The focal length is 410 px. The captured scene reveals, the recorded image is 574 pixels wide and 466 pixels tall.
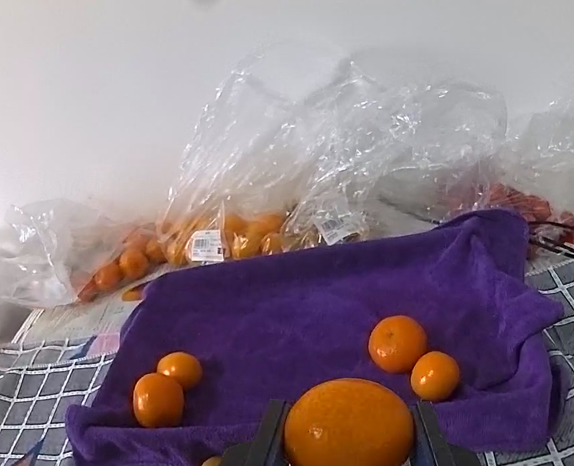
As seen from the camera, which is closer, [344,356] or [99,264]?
[344,356]

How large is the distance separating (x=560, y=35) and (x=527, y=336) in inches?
16.81

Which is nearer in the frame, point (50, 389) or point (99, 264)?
point (50, 389)

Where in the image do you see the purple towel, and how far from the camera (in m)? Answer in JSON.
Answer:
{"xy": [315, 308], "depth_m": 0.365}

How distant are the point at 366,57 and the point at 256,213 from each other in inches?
9.23

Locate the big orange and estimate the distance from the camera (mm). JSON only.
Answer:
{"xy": [348, 433], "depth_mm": 89}

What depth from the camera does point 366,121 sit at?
0.379 metres

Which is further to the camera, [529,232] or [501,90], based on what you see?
[501,90]

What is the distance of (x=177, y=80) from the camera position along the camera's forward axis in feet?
1.682

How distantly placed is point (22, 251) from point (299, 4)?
0.430 meters

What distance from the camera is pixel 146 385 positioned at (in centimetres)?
27.3

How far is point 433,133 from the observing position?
348 millimetres

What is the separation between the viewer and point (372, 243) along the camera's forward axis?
387mm

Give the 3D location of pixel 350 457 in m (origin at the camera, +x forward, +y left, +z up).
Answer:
(0.086, -0.014, -0.053)

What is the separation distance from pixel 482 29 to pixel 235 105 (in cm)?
31.4

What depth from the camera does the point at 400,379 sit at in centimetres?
26.8

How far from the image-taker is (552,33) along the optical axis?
1.336 ft

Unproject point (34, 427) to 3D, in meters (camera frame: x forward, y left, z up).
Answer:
(0.319, 0.262, -0.175)

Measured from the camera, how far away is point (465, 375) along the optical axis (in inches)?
10.00
